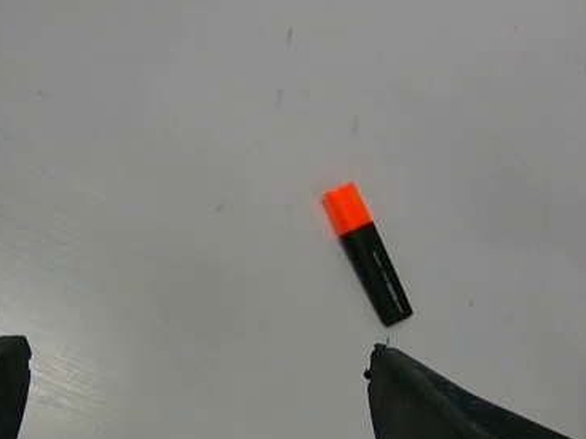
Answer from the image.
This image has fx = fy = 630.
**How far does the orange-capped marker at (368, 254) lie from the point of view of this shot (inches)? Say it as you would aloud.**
seventeen inches

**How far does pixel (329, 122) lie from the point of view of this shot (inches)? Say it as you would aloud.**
nineteen inches

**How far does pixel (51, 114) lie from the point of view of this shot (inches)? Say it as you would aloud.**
sixteen inches

